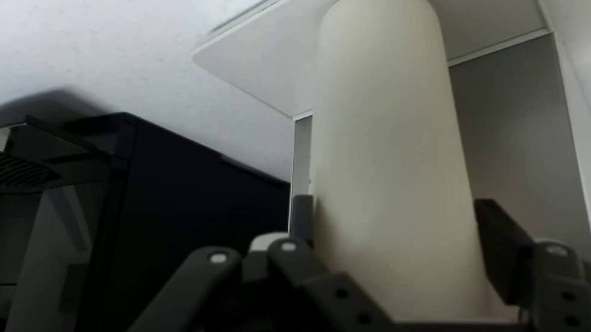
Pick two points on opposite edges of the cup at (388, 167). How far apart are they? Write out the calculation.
Actual span ≈ 6.0 cm
Edges: (309, 189), (462, 148)
Span in pixels = sqrt((462 - 309)^2 + (189 - 148)^2) = 158 px
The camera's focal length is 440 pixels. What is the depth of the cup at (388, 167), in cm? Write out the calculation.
Depth = focal length * actual span / span in pixels = 440 * 6.0 / 158 = 16.7 cm
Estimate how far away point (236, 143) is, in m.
0.425
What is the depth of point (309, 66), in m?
0.266
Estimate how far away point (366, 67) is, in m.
0.176
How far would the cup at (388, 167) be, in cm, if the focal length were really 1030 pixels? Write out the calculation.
Depth = focal length * actual span / span in pixels = 1030 * 6.0 / 158 = 39.1 cm
